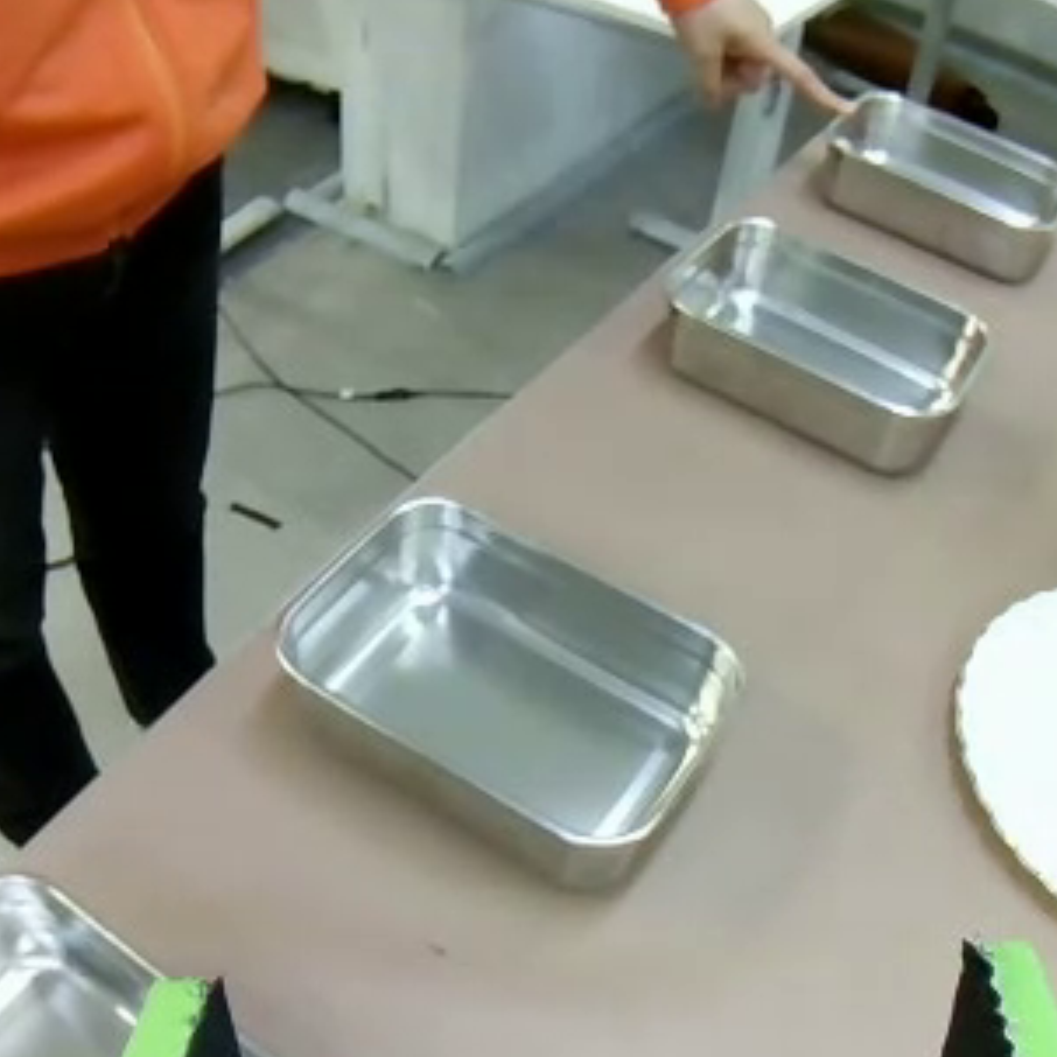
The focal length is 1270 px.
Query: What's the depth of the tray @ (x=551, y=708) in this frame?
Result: about 57.7 cm
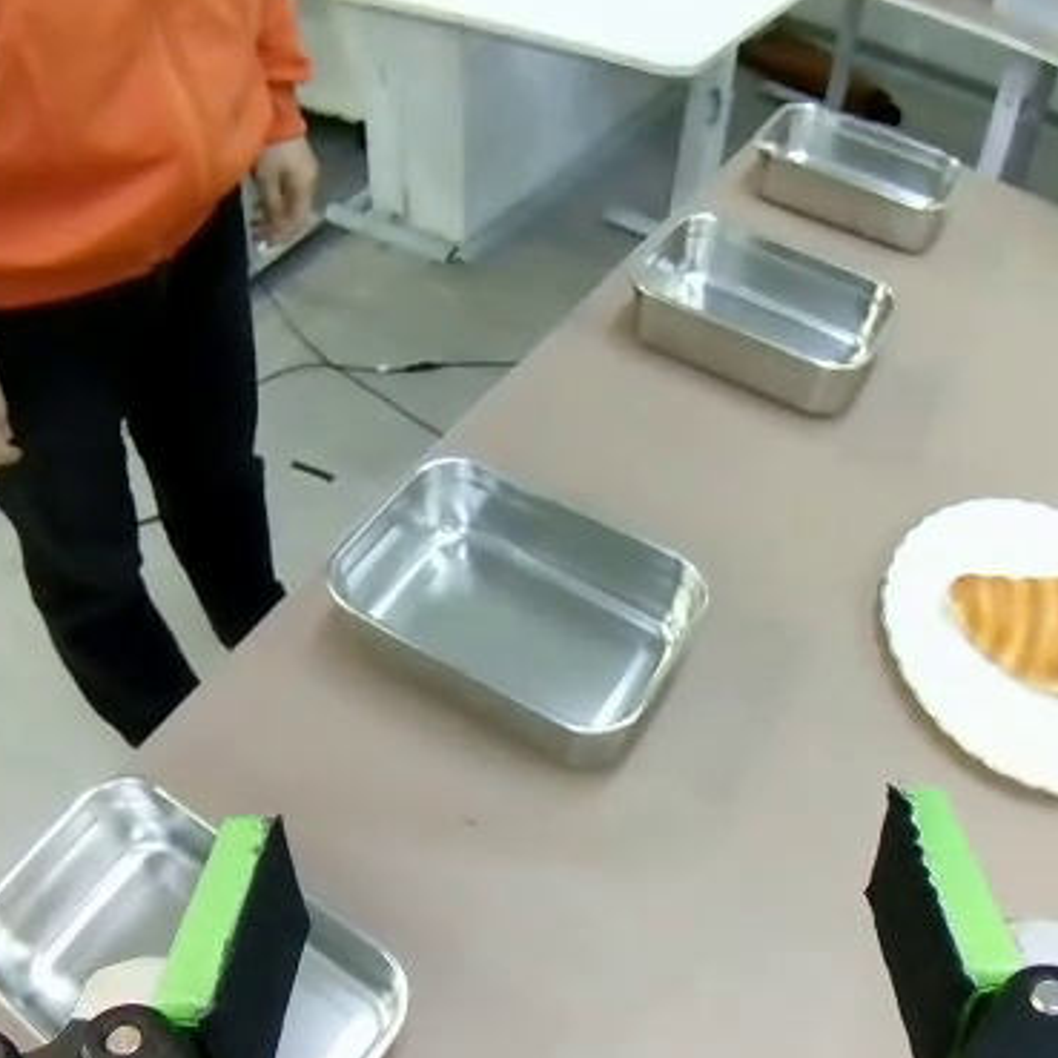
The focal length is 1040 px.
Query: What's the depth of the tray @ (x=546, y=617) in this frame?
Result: about 58.7 cm
